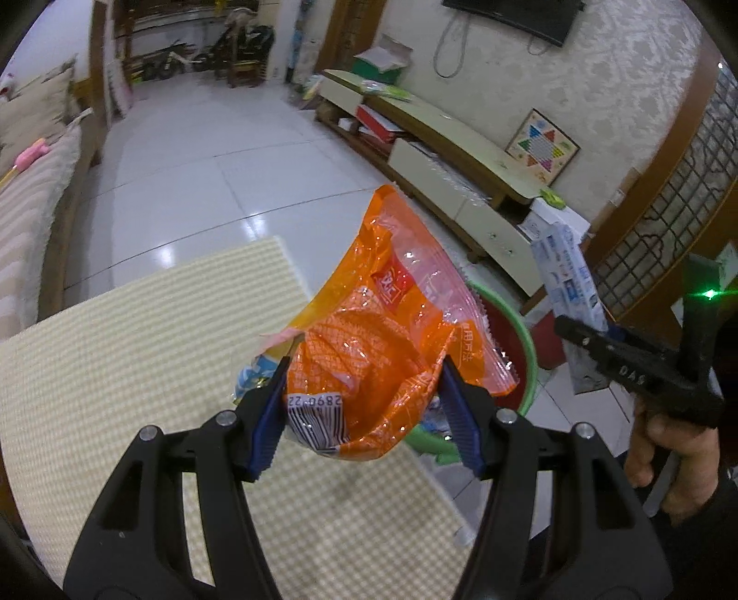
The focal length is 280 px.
[INFO] the spot at (276, 109) camera distance (inches): 69.8
[INFO] the spot at (189, 267) depth (from camera) (inches): 12.1
[INFO] measured depth of the crumpled orange wrapper at pixel (383, 333) (inches): 4.3
